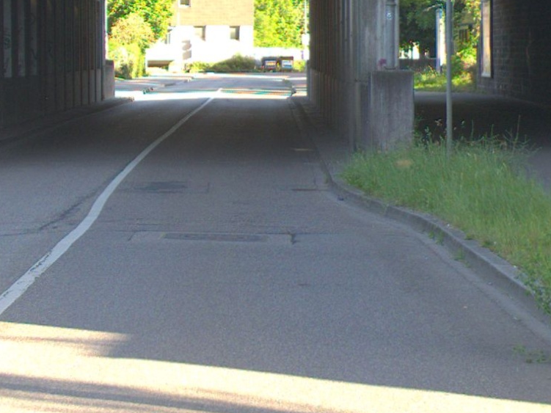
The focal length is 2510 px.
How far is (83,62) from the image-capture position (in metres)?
70.8

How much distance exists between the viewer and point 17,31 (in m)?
53.6

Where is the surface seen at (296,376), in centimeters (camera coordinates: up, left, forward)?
(-87, -11, 1306)

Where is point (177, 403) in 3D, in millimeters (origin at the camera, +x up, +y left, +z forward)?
(-922, 464, 11899)

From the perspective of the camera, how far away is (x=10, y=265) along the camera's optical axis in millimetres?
19610

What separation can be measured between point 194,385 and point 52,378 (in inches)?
29.7

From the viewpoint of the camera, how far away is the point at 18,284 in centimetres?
1791

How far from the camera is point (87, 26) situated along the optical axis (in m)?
70.9

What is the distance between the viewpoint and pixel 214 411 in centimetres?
1161

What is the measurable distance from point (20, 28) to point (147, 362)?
40.7 metres

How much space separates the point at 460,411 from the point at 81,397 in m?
1.80

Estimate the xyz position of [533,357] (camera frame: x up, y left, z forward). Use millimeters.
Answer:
(-847, -1459, 14239)

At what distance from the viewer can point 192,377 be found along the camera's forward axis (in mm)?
12878

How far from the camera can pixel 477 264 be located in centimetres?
2111

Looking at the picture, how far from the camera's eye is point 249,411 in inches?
458
